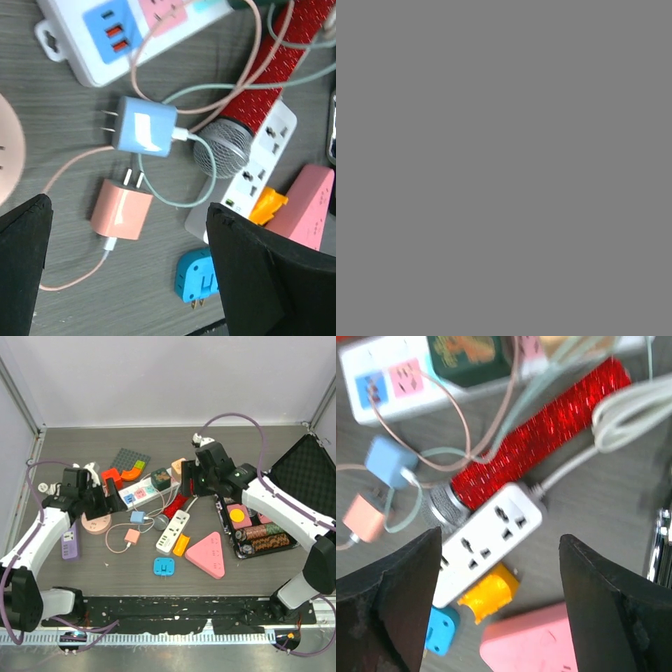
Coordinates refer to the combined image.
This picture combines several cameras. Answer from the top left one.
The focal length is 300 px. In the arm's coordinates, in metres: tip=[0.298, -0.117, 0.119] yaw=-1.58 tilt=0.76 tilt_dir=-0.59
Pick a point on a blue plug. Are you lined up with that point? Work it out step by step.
Blue plug: at (143, 126)
Where the gripper would land, going straight down: (68, 160)
Offset right in the picture: about 0.052 m
Offset up in the picture: about 0.027 m
Picture right, in the arm's axes = (cos(yaw), sin(yaw)) = (cos(-1.58), sin(-1.58)) = (-0.009, -1.000)
Picture up, in the arm's axes = (-sin(yaw), cos(yaw)) = (1.000, -0.009)
Move = offset right * picture right + offset up * picture up = 0.052 * (-0.009, -1.000) + 0.027 * (1.000, -0.009) = (0.027, -0.052) m
New position = tip + move = (0.298, -0.117) + (0.027, -0.052) = (0.325, -0.169) m
Distance to move = sqrt(0.027^2 + (-0.052)^2) = 0.059 m
Lined up (within 0.02 m)? 0.059 >= 0.02, so no
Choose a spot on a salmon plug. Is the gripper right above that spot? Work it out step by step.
Salmon plug: at (120, 211)
Where the gripper would land, going straight down: (68, 160)
Offset right in the picture: about 0.034 m
Offset up in the picture: about -0.041 m
Picture right, in the arm's axes = (cos(yaw), sin(yaw)) = (cos(-1.58), sin(-1.58)) = (-0.009, -1.000)
Picture up, in the arm's axes = (-sin(yaw), cos(yaw)) = (1.000, -0.009)
Move = offset right * picture right + offset up * picture up = 0.034 * (-0.009, -1.000) + (-0.041) * (1.000, -0.009) = (-0.041, -0.034) m
New position = tip + move = (0.298, -0.117) + (-0.041, -0.034) = (0.257, -0.151) m
Distance to move = sqrt((-0.041)^2 + (-0.034)^2) = 0.053 m
Lined up (within 0.02 m)? 0.053 >= 0.02, so no
